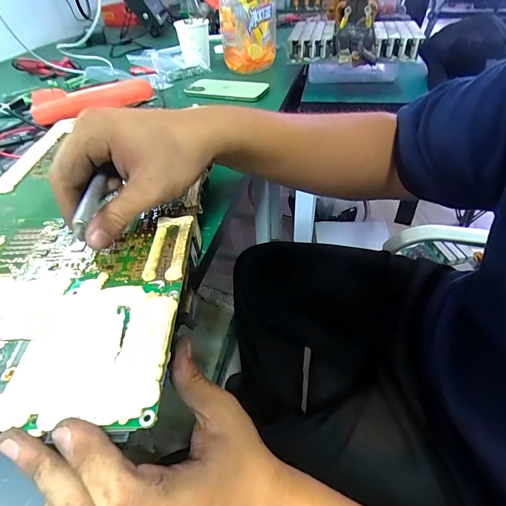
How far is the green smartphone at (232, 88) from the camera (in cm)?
60.0
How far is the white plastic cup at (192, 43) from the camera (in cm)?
69.9
